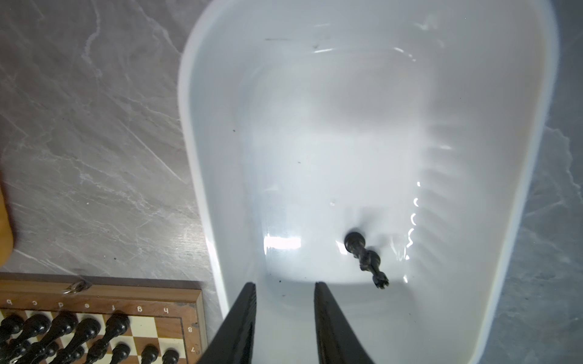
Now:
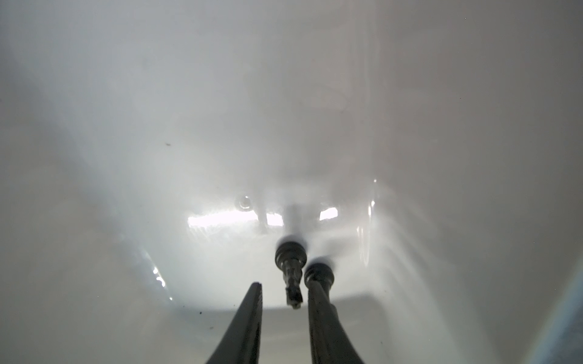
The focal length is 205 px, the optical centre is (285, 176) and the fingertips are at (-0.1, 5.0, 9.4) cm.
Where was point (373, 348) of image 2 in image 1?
[404, 317]
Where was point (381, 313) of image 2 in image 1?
[409, 293]
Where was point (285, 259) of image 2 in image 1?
[352, 242]
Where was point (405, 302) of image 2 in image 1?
[431, 284]
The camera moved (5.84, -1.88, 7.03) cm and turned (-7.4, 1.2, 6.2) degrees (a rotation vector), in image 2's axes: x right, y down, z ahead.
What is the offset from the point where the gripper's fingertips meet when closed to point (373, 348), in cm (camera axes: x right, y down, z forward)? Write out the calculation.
Same point in image 1: (404, 317)
Lens distortion: small
With the camera's turn undone = (404, 317) rotated by (7.4, -1.2, -6.2) degrees = (402, 268)
Shift in y = 268 − 348 = -80 px
Pixels from centre = 268 − 176 = 92 px
Depth = (focal length × move down − pixels from centre × move ahead) ÷ shift = (205 × (-1.88) − 92 × 7.03) ÷ (-80) = (-385.4 − 646.76) ÷ (-80) = -1032.16 ÷ (-80) = 12.9 cm
Right of the camera ≈ 5.6 cm
Down from the camera ≈ 10.1 cm
From the fingertips = (right, down, depth) − fingertips = (5.6, 10.1, 12.9) − (-0.1, 5.0, 9.4) = (5.7, 5.1, 3.5) cm
Between the fingers? no
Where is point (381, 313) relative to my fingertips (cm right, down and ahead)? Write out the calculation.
Same point in image 1: (409, 293)
Lens distortion: small
With the camera's turn undone = (409, 293) rotated by (7.4, -1.2, -6.2) degrees = (406, 246)
Shift in y = 246 − 313 = -67 px
Pixels from centre = 246 − 176 = 70 px
Depth = (focal length × move down − pixels from centre × move ahead) ÷ shift = (205 × (-1.88) − 70 × 7.03) ÷ (-67) = (-385.4 − 492.1) ÷ (-67) = -877.5 ÷ (-67) = 13.1 cm
Right of the camera ≈ 6.2 cm
Down from the camera ≈ 8.2 cm
From the fingertips = (right, down, depth) − fingertips = (6.2, 8.2, 13.1) − (-0.1, 5.0, 9.4) = (6.3, 3.2, 3.7) cm
Between the fingers? no
